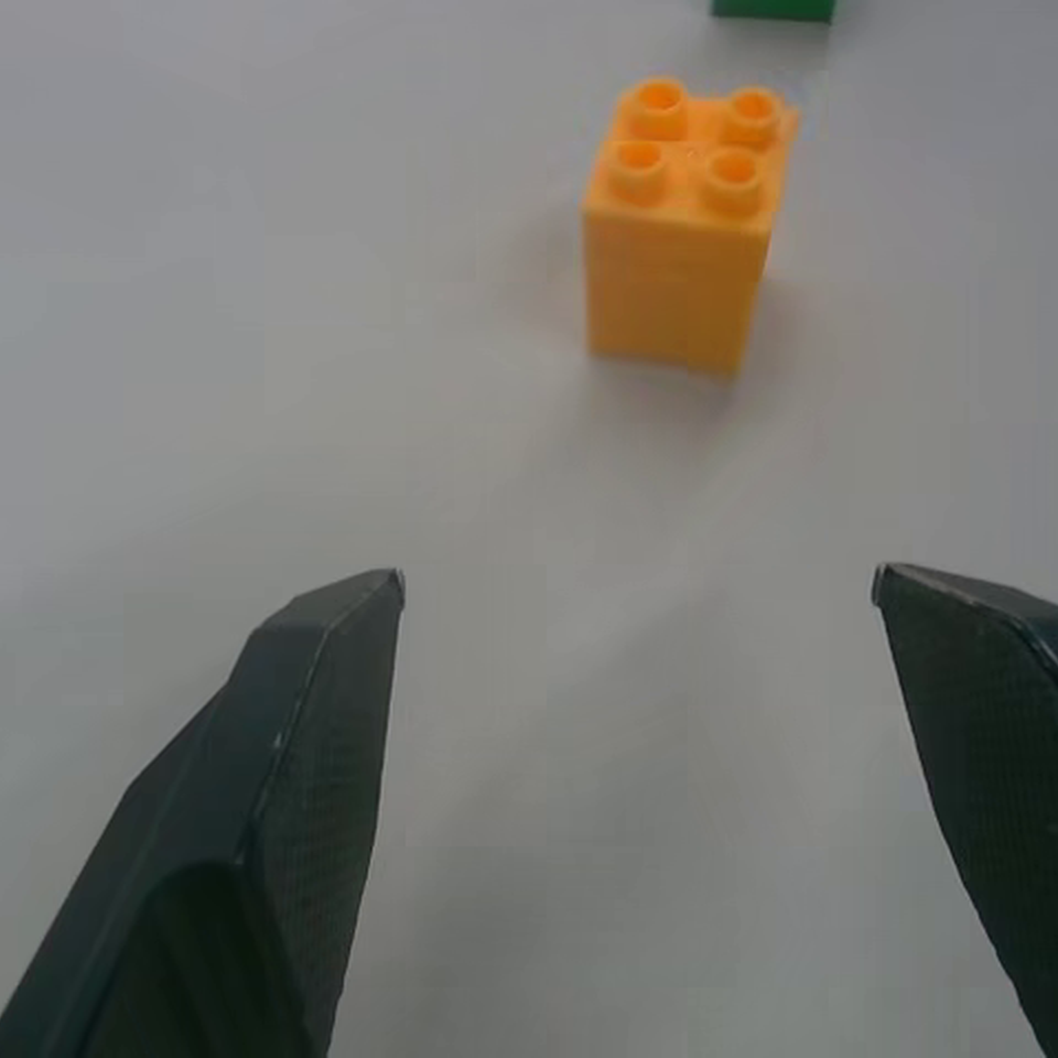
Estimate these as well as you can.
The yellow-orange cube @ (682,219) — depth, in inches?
The depth of the yellow-orange cube @ (682,219) is 5.6 inches.

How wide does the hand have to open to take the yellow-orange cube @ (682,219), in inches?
The breadth of the yellow-orange cube @ (682,219) is about 1.2 inches.

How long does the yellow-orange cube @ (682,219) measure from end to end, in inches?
End to end, the yellow-orange cube @ (682,219) spans about 1.9 inches.

